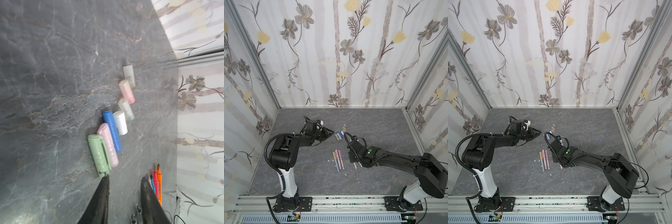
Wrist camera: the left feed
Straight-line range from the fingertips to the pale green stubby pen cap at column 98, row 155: 5.4 cm.
